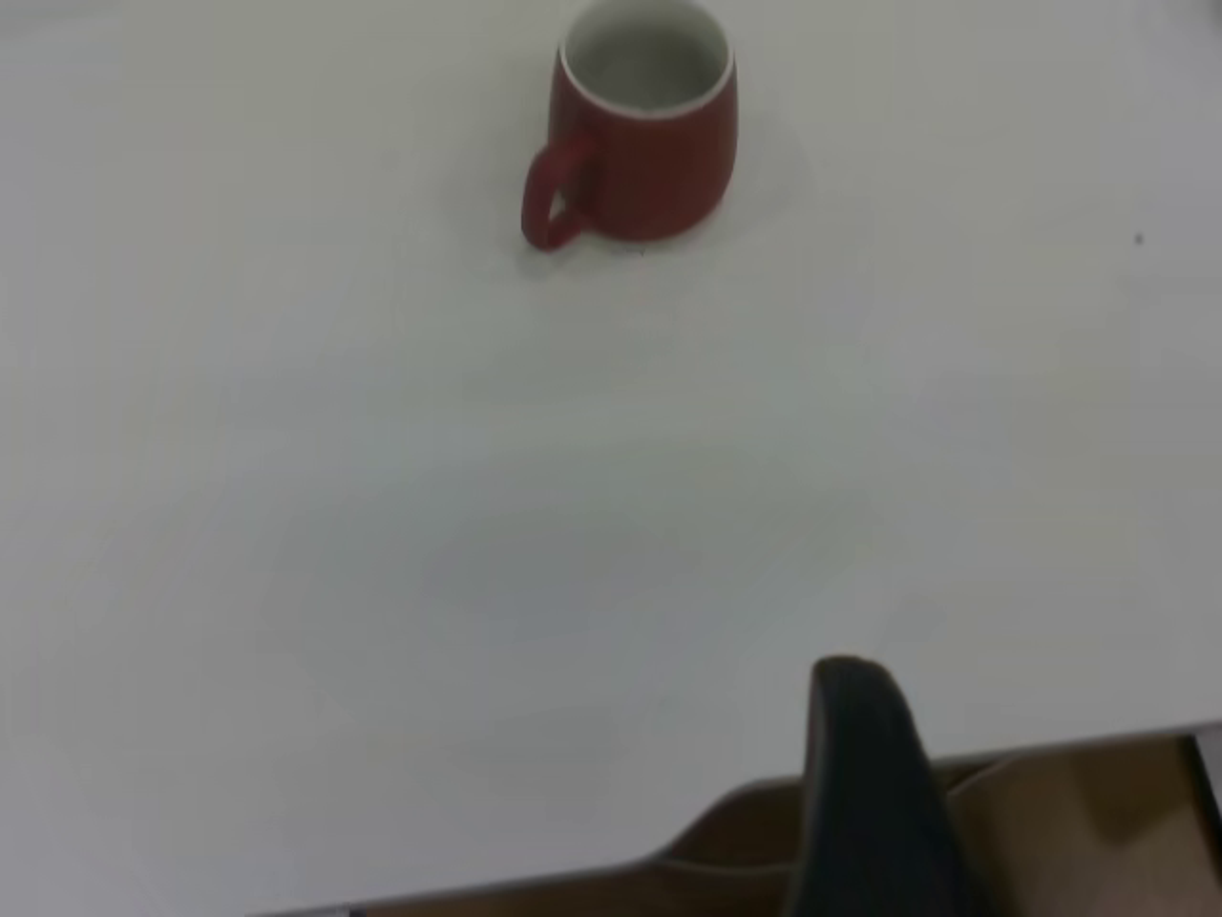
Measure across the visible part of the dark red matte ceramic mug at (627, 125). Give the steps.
True size ≈ 8.6 cm
Edges: (550, 125), (736, 125)
Size in the image = 736 - 550 = 186 px
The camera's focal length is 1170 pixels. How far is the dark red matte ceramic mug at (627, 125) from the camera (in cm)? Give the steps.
Distance = focal length · true size / size in the image = 1170 · 8.6 / 186 = 54.1 cm
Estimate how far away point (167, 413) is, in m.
0.532
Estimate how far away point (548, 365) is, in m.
0.549
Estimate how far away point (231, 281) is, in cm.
56.5
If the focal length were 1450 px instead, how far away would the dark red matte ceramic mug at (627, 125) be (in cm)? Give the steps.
Distance = focal length · true size / size in the image = 1450 · 8.6 / 186 = 67.0 cm
